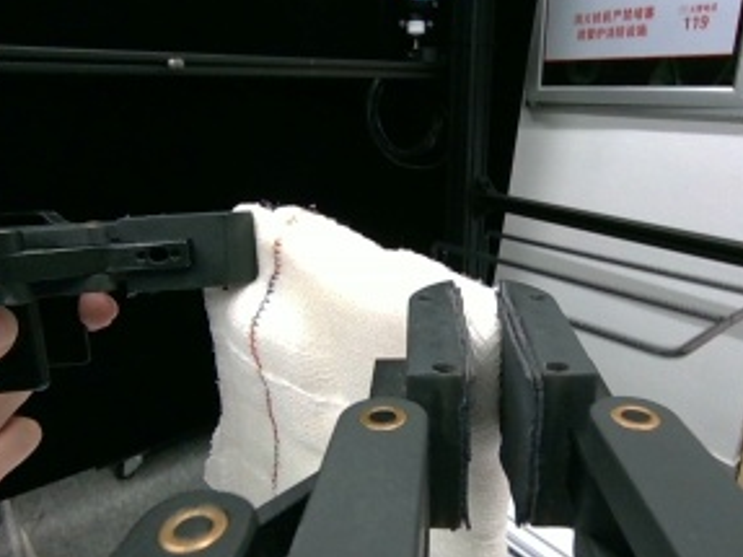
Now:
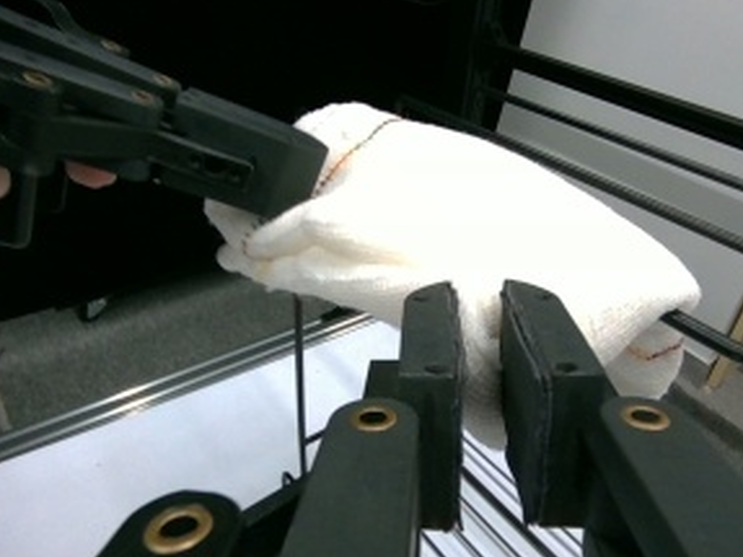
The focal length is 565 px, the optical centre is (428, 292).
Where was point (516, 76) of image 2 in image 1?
[508, 218]
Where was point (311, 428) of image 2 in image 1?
hidden
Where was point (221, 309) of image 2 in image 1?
hidden
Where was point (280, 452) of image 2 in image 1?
hidden
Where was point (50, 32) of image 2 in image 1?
moved
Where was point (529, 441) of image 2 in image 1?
on the gripper
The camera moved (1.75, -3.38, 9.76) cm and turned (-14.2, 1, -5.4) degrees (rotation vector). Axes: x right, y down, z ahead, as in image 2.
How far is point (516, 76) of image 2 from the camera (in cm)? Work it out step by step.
In image 1: (508, 218)
Lens distortion: small
Corrected for the turn = (508, 218) rotated by (14.2, -1, 5.4) degrees = (517, 76)
Disparity in x = 517 - 516 = 1 px, too small to triangulate
Estimated depth ≈ 159.4 cm
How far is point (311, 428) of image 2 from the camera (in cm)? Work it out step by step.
In image 1: hidden, so can't triangulate
Estimated depth ≈ 42.7 cm
